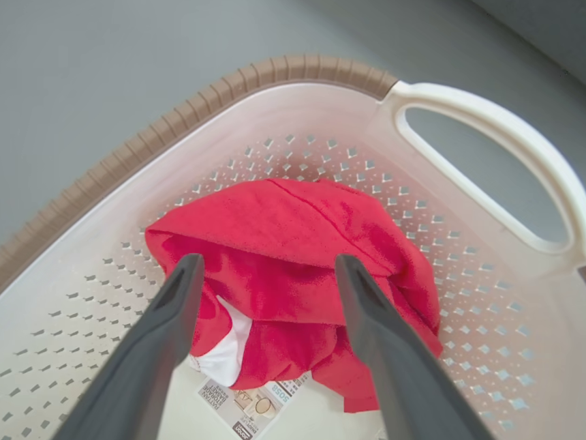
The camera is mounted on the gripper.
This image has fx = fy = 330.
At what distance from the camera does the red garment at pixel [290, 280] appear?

17.9 cm

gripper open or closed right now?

Open, fingers apart

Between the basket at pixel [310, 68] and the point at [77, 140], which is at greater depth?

the point at [77, 140]

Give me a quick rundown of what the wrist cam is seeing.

The camera looks down into a pale plastic container with small holes in its sides, a brown ribbed rim and a white handle. Crumpled fabric in red with a bit of white lies inside, next to a printed label on the bottom. Two dark gripper fingers reach in from the lower edge, and the surface around it is grey.

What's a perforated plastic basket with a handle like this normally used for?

It's normally used for holding and carrying laundry.

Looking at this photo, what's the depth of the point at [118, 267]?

20.8 cm

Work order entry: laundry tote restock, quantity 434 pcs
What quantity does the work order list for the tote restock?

The work order lists 434 pcs.

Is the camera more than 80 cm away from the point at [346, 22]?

no

